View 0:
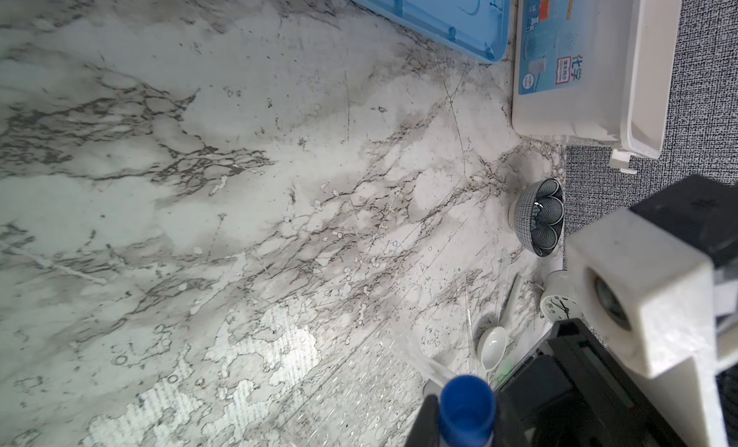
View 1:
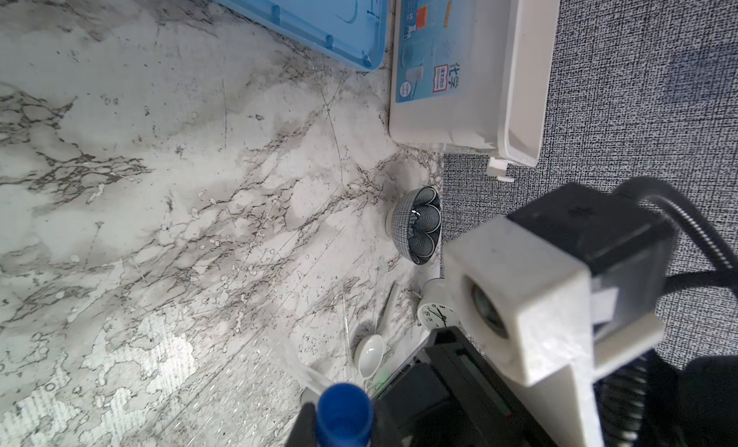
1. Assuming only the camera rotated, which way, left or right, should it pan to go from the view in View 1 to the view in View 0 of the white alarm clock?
left
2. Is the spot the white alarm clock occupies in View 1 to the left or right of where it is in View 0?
left
